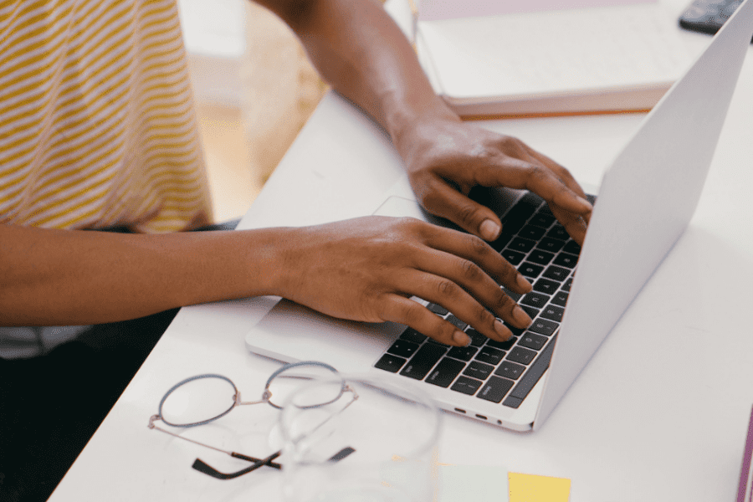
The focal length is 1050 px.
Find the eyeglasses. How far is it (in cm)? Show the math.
Position in the image: (227, 397)
Opposite edges: (148, 426), (345, 382)
Size in pixels = √((345 − 148)² + (426 − 382)²) = 202 px
True size ≈ 13.7 cm
Depth = focal length × true size ÷ size in pixels = 1050 × 13.7 ÷ 202 = 71.2 cm
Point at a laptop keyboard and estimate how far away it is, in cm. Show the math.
Position in the image: (526, 345)
Opposite edges: (449, 388), (591, 199)
Size in pixels = √((591 − 449)² + (388 − 199)²) = 236 px
True size ≈ 16.8 cm
Depth = focal length × true size ÷ size in pixels = 1050 × 16.8 ÷ 236 = 74.7 cm
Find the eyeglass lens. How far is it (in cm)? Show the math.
Position in the image: (197, 401)
Opposite edges: (160, 413), (235, 388)
Size in pixels = √((235 − 160)² + (413 − 388)²) = 79 px
True size ≈ 5.4 cm
Depth = focal length × true size ÷ size in pixels = 1050 × 5.4 ÷ 79 = 71.8 cm
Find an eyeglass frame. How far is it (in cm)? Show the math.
Position in the image: (239, 402)
Opposite edges: (149, 427), (345, 381)
Size in pixels = √((345 − 149)² + (427 − 381)²) = 201 px
True size ≈ 12.8 cm
Depth = focal length × true size ÷ size in pixels = 1050 × 12.8 ÷ 201 = 66.9 cm
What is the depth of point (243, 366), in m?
0.744
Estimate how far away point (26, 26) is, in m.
0.878
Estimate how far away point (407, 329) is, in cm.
76.8
